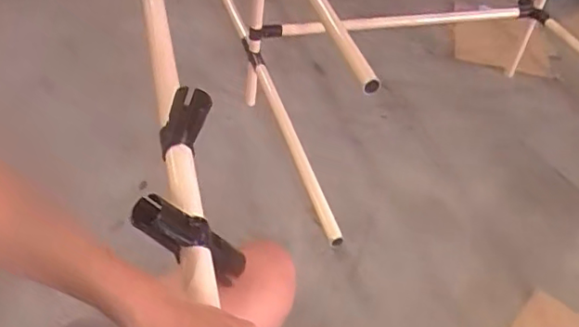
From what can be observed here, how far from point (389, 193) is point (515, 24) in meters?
0.69

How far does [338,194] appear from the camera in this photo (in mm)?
1382

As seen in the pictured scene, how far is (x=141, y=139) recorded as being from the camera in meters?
1.42

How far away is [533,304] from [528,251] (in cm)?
17.0

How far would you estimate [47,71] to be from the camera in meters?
1.65

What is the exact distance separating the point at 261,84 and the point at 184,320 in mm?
1064

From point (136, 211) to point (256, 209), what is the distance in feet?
2.67

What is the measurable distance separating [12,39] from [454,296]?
4.592 feet

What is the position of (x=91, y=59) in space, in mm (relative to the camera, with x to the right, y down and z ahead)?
(-543, -284, 1618)

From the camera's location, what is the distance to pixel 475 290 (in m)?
1.21

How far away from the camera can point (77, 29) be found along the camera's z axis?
5.555 feet

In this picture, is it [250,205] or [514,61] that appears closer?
[250,205]

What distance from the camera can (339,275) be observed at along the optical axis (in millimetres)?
1149

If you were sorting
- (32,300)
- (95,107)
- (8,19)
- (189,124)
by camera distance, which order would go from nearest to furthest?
(189,124) → (32,300) → (95,107) → (8,19)

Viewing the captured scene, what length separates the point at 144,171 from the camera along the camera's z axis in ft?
4.49

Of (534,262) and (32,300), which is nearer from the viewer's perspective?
(32,300)

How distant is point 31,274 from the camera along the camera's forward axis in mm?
426

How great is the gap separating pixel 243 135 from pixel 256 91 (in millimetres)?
121

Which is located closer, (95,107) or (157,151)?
(157,151)

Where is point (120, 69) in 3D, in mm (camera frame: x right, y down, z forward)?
(-444, -247, 1546)

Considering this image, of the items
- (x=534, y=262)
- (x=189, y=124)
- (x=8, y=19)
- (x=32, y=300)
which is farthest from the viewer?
(x=8, y=19)

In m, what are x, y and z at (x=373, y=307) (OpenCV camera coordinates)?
(0.161, 0.276, 1.130)

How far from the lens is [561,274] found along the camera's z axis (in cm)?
130.6
